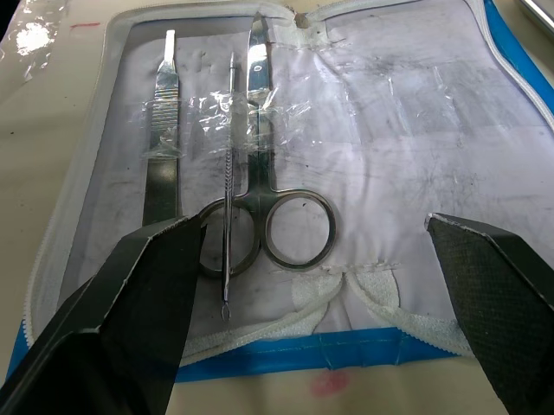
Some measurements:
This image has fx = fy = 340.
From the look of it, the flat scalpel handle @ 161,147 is 12 cm from the camera.
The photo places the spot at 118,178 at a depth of 12 cm.
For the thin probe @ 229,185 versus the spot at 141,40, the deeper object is the spot at 141,40.
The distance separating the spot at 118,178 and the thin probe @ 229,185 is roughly 4 cm.
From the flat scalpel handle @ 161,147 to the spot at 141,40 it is 7 cm.
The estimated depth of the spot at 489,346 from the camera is 8 cm.
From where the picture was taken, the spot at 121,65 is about 15 cm away.
